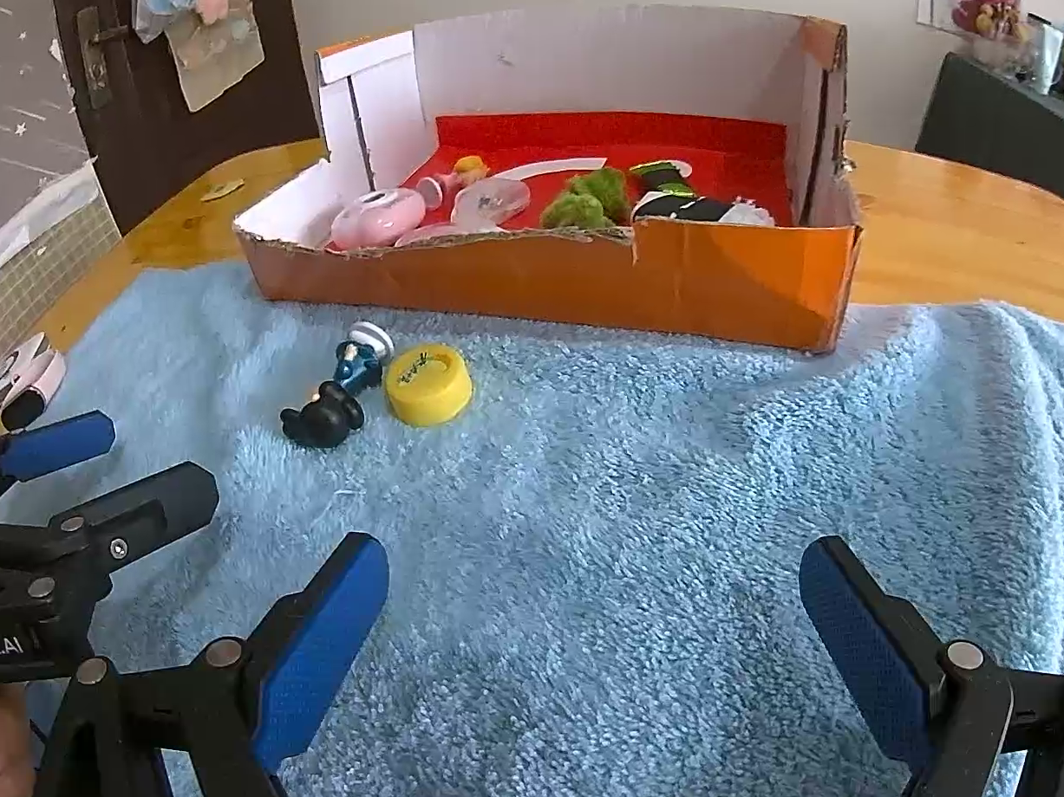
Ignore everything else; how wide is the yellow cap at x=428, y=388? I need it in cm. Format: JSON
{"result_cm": 2.8}
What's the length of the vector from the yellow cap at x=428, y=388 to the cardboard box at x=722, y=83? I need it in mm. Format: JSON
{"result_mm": 263}
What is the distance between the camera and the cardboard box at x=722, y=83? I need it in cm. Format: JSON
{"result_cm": 28.7}
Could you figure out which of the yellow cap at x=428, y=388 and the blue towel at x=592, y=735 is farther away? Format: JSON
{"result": "yellow cap"}
